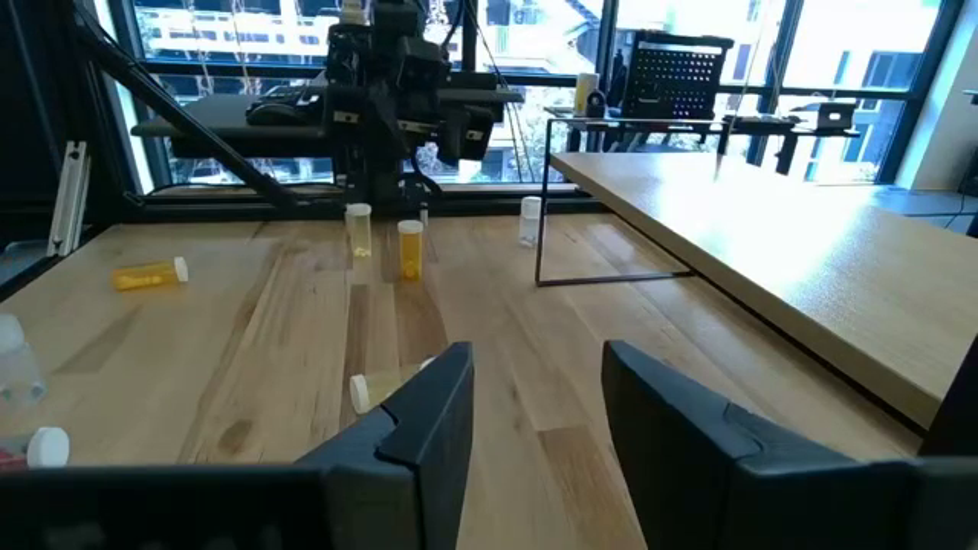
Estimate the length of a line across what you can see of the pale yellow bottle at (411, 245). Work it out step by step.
Actual size ≈ 6.8 cm
Edge pixels: (411, 220), (411, 280)
Apparent size = 280 - 220 = 60 px
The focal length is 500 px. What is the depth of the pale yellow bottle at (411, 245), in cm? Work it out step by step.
Distance = focal length × actual size / apparent size = 500 × 6.8 / 60 = 56.7 cm
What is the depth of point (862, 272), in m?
0.249
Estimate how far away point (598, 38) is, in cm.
343.7
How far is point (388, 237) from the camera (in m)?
0.660
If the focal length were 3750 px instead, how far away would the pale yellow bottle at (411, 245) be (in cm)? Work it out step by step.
Distance = focal length × actual size / apparent size = 3750 × 6.8 / 60 = 425.0 cm
